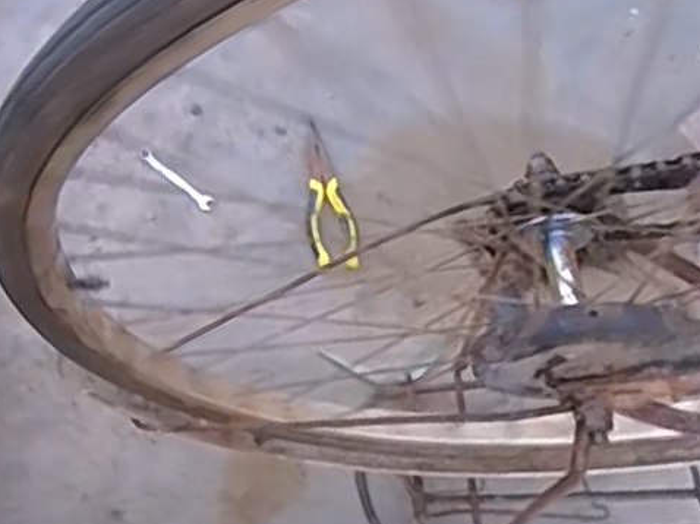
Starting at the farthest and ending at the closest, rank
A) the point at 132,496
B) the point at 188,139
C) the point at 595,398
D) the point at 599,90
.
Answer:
the point at 599,90 → the point at 188,139 → the point at 132,496 → the point at 595,398

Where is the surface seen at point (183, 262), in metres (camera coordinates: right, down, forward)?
(-0.184, 0.001, 0.939)

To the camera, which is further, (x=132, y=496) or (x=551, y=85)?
(x=551, y=85)

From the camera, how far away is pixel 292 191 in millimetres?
1002

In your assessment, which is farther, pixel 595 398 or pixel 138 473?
pixel 138 473

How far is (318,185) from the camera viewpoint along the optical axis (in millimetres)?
984

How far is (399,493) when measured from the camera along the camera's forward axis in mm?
857

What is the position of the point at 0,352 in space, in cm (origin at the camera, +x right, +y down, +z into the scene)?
(-35.5, 9.4, 84.7)

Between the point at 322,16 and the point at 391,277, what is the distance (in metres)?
0.357

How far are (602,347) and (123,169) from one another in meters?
0.653

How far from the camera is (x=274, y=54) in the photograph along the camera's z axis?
3.436 ft

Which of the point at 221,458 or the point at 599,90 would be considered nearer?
the point at 221,458

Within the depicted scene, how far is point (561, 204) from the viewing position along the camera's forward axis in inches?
19.85

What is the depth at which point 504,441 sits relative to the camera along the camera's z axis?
2.551ft

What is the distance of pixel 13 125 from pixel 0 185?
0.046 metres

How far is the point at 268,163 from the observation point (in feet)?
3.320

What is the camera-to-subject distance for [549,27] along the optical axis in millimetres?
1161

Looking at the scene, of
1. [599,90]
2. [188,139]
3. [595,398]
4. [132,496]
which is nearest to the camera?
[595,398]

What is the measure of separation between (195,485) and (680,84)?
77.4 cm

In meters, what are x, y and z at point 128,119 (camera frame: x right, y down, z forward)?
(-0.257, -0.165, 0.965)

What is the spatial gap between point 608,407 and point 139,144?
651 millimetres

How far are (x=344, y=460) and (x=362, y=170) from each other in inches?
14.53

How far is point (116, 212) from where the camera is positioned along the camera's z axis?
0.962m
